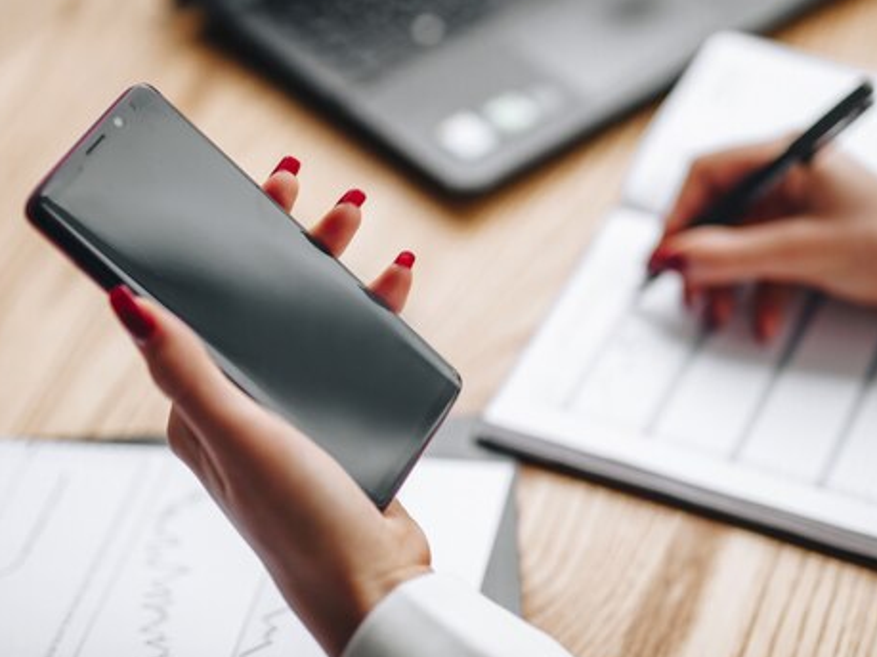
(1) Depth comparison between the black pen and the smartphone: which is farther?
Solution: black pen
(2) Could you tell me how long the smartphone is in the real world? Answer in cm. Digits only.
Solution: 15.1
